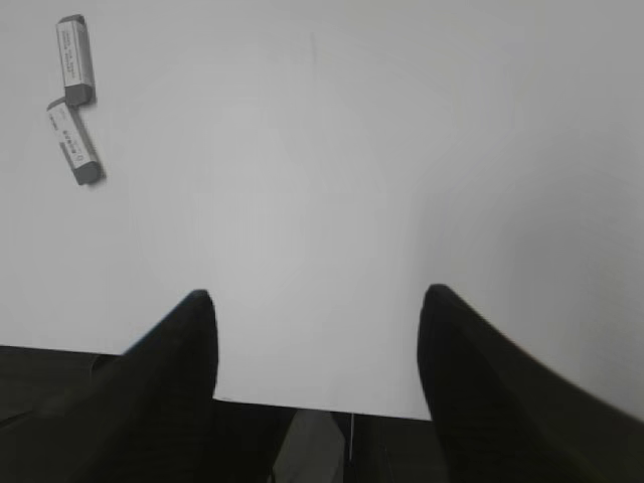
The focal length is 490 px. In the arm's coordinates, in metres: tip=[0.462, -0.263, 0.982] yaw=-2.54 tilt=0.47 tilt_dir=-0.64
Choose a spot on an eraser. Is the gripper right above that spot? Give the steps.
Eraser: at (74, 143)
Going straight down, the gripper lands at: (362, 269)
Offset right in the picture ≈ -0.188 m
Offset up in the picture ≈ 0.083 m
Picture right, in the arm's axes = (cos(yaw), sin(yaw)) = (cos(-2.54), sin(-2.54)) = (-0.824, -0.566)
Picture up, in the arm's axes = (-sin(yaw), cos(yaw)) = (0.566, -0.824)
Move = offset right * picture right + offset up * picture up = -0.188 * (-0.824, -0.566) + 0.083 * (0.566, -0.824) = (0.202, 0.038) m
Goal = tip + move = (0.462, -0.263) + (0.202, 0.038) = (0.664, -0.225) m
Length of the move = sqrt(0.202^2 + 0.038^2) = 0.206 m
Lined up (within 0.02 m)? 0.206 >= 0.02, so no
